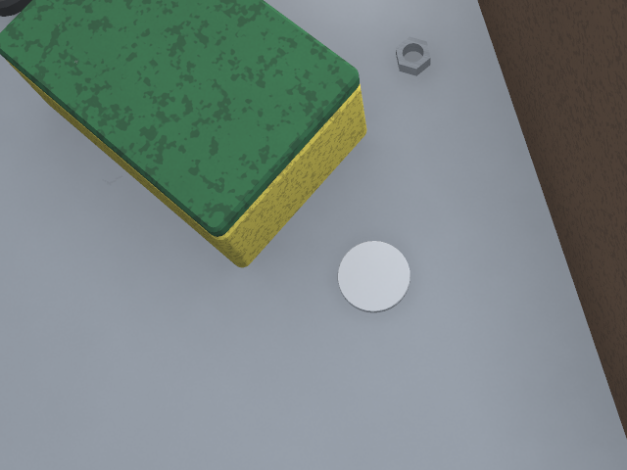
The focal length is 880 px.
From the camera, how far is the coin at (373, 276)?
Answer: Approximately 25.0 cm
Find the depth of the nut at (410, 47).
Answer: Approximately 26.9 cm
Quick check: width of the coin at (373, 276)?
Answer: Approximately 2.1 cm
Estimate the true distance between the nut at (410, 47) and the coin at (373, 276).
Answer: Approximately 7.3 cm
